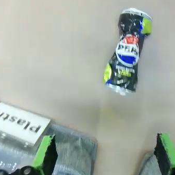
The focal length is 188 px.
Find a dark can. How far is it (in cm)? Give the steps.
Pixel: (127, 51)
Opposite edges: (116, 92), (139, 10)
Span in the image = √((139 - 116)² + (92 - 10)²) = 85 px
Actual span ≈ 13.3 cm
Distance = focal length × actual span / span in the image = 188 × 13.3 / 85 = 29.4 cm
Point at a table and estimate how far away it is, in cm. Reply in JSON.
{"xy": [15, 34], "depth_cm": 33.3}
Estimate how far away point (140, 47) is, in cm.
29.6
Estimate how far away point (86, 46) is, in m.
0.330
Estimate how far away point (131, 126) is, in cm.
33.1
